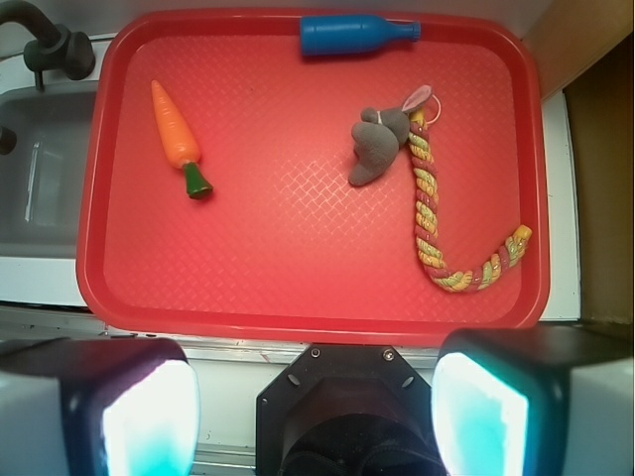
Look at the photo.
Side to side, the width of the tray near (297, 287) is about 26.4 centimetres.
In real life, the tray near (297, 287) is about 42.2 centimetres long.
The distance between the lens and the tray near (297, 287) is 29.6 centimetres.
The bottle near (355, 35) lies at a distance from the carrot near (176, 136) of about 19.0 centimetres.
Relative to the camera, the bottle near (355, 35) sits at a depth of 29.4 centimetres.
